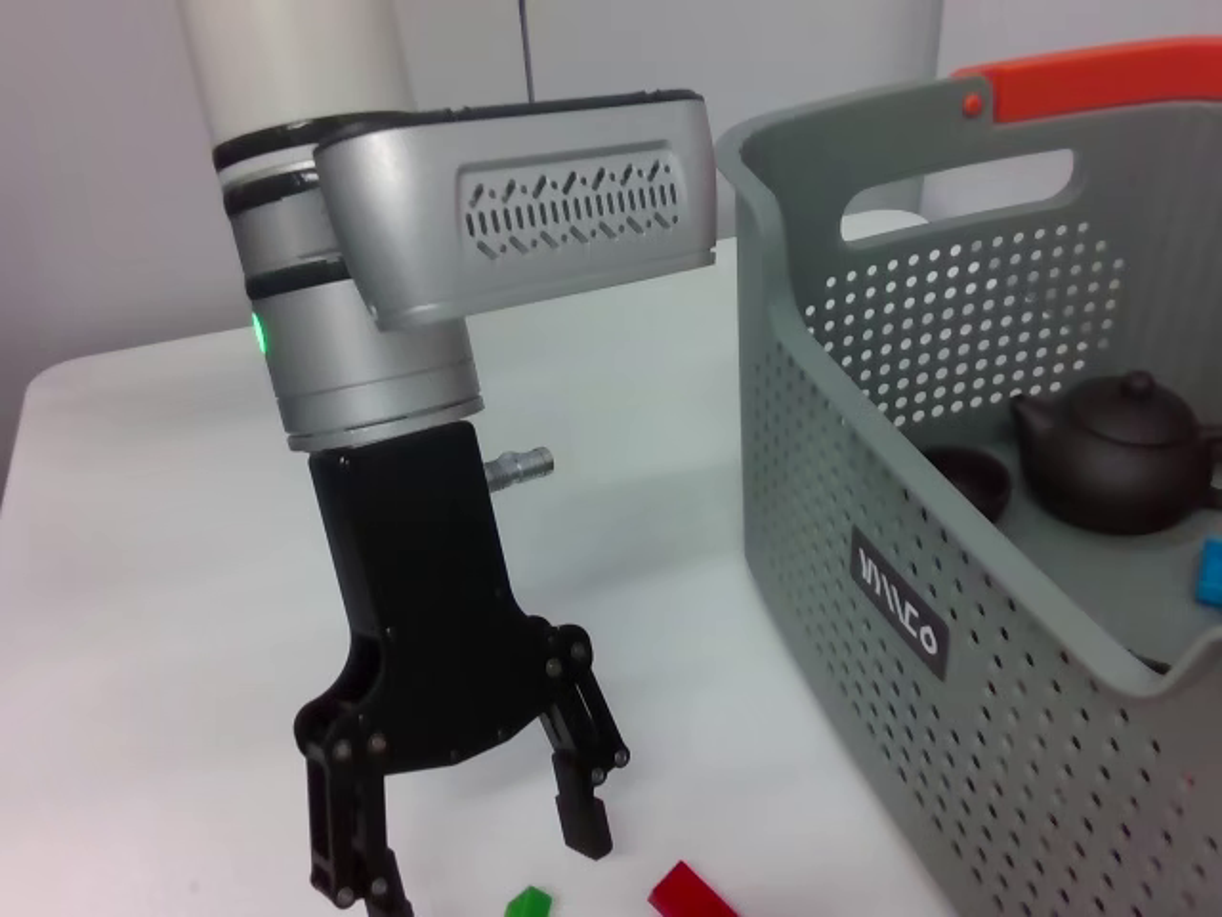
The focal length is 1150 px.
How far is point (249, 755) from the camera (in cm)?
45.6
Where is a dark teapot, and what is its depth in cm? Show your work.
Pixel: (1117, 447)
Edge pixels: (1096, 377), (1135, 535)
Size in the image = √((1135 − 1096)² + (535 − 377)²) = 163 px
Physical size ≈ 7.3 cm
Distance = focal length × physical size / size in the image = 1150 × 7.3 / 163 = 51.5 cm
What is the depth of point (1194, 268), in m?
0.529
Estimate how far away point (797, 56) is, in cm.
76.4
